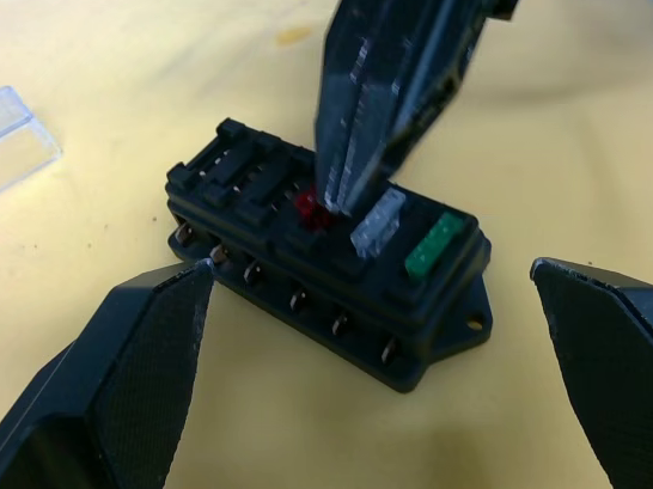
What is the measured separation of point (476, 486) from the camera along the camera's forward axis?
10.9 centimetres

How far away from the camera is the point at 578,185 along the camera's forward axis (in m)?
0.160

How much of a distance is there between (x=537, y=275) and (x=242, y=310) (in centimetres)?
9.0

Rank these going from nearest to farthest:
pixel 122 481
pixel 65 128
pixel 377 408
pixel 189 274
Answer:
pixel 122 481, pixel 189 274, pixel 377 408, pixel 65 128

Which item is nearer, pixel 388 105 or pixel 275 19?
pixel 388 105

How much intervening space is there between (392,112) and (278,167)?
0.052 m

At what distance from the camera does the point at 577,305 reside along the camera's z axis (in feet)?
0.281

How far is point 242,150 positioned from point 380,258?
0.059 m

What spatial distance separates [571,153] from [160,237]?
0.152m

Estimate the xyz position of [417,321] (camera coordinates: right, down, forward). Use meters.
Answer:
(0.021, 0.018, 0.110)

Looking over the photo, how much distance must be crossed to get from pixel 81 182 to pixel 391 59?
5.87 inches

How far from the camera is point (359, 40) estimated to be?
103 mm

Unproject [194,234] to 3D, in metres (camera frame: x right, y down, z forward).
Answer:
(-0.043, -0.003, 0.155)

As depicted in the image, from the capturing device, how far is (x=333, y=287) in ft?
0.398

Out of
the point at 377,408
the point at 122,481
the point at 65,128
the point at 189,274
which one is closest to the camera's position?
the point at 122,481

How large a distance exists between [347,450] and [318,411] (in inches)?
0.50

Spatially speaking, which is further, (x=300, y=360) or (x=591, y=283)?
(x=300, y=360)

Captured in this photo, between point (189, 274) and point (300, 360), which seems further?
point (300, 360)

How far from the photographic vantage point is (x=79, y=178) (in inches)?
7.64

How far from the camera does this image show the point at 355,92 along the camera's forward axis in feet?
0.337

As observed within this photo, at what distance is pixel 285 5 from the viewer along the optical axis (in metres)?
0.256

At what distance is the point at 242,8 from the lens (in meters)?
0.260

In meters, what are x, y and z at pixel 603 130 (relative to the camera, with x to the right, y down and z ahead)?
(0.103, -0.042, 0.173)
